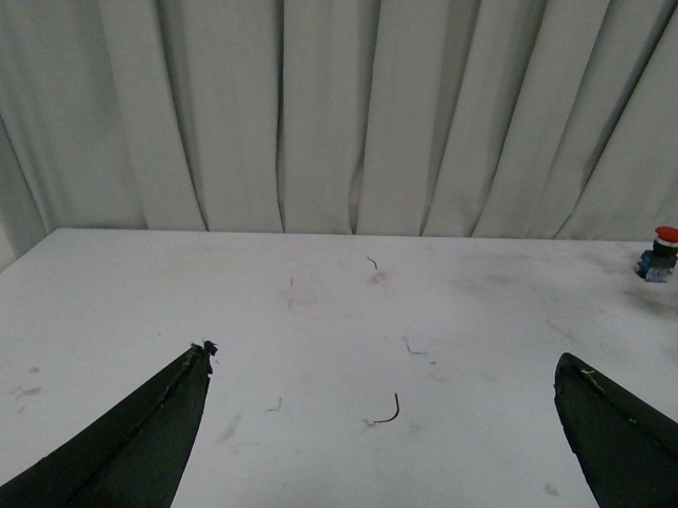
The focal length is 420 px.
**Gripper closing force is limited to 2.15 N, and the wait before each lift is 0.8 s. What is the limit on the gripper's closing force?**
The gripper's closing force is limited to 2.15 N.

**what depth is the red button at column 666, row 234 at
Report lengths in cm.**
58.5cm

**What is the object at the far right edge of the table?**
A red push button

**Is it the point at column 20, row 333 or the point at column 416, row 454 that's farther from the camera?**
the point at column 20, row 333

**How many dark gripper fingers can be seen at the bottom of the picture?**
Two

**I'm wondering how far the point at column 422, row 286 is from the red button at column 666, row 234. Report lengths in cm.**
35.2cm

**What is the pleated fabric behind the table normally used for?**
It is normally used to cover a window or screen off an area.

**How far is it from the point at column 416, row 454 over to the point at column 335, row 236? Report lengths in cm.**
39.8cm

